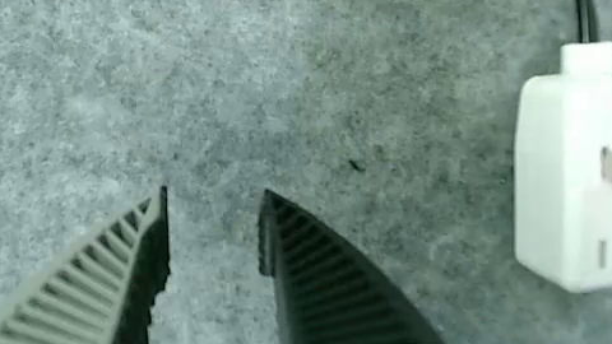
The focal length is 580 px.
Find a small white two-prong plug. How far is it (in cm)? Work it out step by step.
Location: (578, 148)
Endpoints: (578, 43), (578, 291)
Size in the image = 291 − 43 = 248 px
Real size ≈ 5.5 cm
Distance = focal length × real size / size in the image = 580 × 5.5 / 248 = 12.9 cm
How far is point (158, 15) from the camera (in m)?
0.15
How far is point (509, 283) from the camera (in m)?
0.15
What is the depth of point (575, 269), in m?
0.13
